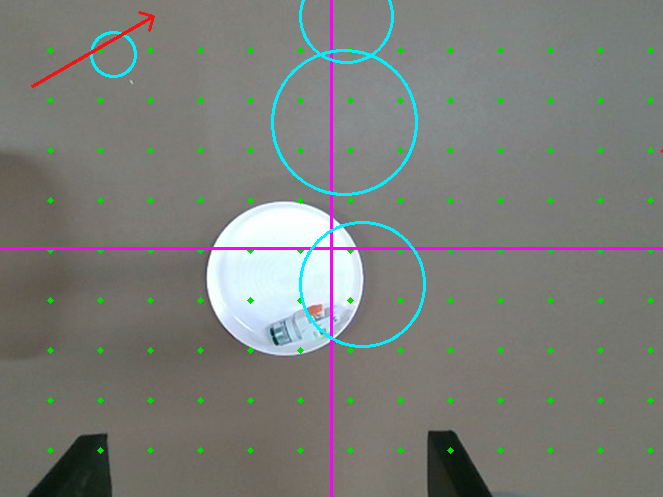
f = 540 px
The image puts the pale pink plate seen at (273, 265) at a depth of 25.6 in.
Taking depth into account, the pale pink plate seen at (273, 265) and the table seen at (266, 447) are 9.3 in apart.
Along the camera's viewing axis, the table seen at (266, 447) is 27.0 in out.
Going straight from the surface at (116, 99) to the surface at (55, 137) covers 3.4 in.
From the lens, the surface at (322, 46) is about 24.4 in away.
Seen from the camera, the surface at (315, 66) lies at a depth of 24.5 in.
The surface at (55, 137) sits 24.5 in from the camera.
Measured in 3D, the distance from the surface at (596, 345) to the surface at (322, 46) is 19.3 in.
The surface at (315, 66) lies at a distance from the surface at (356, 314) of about 11.7 in.
